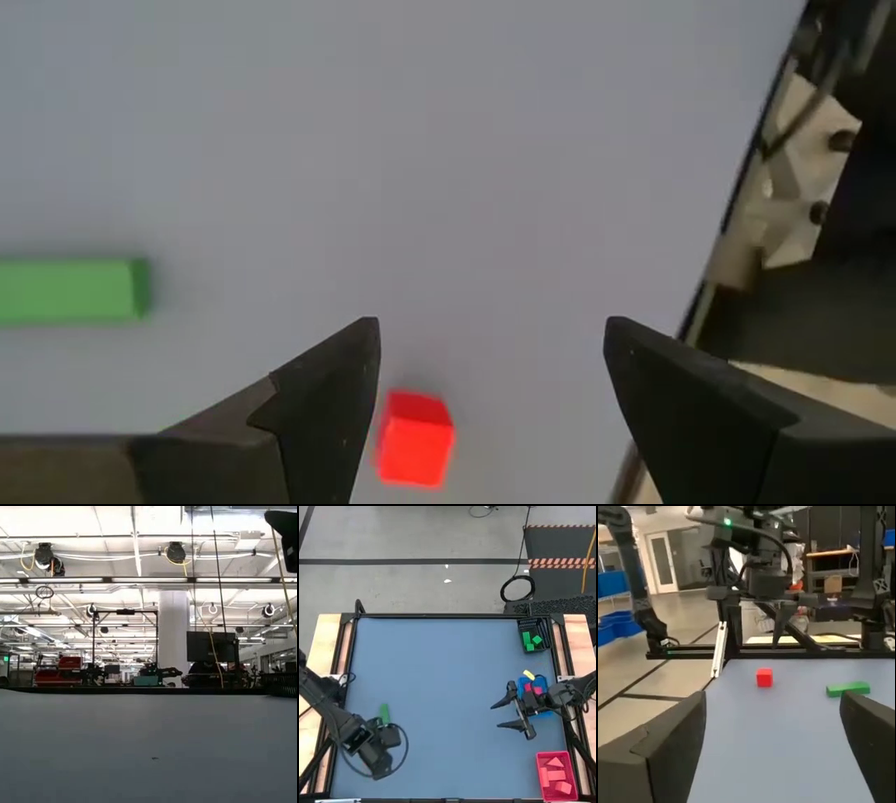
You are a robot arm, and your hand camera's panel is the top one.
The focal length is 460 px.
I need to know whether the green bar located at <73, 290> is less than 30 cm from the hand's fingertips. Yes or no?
yes
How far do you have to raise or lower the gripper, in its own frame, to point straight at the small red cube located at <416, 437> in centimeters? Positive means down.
8.6
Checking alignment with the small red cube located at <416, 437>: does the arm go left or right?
left
